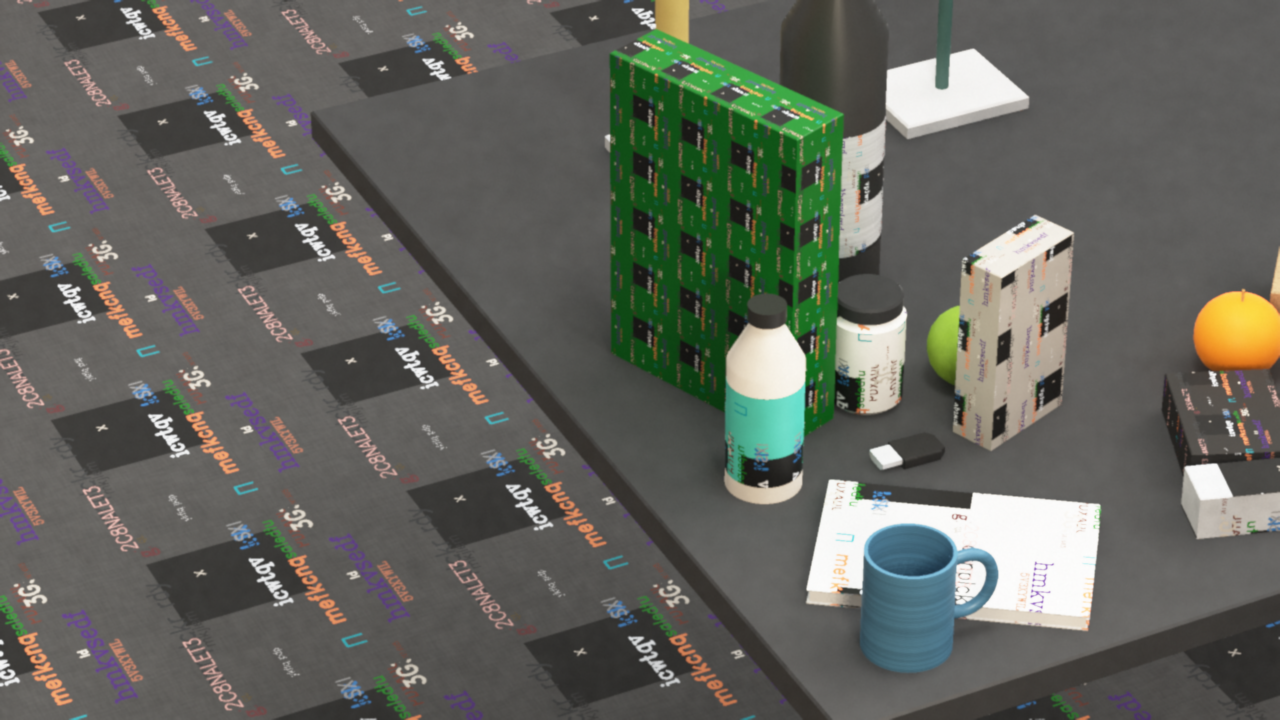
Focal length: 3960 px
In this picture, how far from the camera is the mug at x=915, y=595?
1) 15.6 feet 2) 9.3 feet
Answer: 2
How far is the bottle at x=764, y=406 away from the jar at x=869, y=344?
1) 0.3 feet 2) 0.5 feet
Answer: 2
Would you say the bottle at x=764, y=406 lies more than 4 feet from where the camera is?
1) Yes 2) No
Answer: 1
